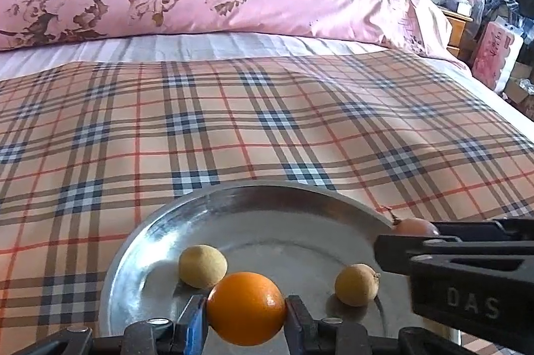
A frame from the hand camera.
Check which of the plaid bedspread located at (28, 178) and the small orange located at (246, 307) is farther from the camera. plaid bedspread
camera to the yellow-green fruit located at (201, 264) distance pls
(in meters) 0.227
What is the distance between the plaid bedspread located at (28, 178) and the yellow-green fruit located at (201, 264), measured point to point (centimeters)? 21.2
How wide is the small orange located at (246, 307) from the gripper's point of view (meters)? 0.030
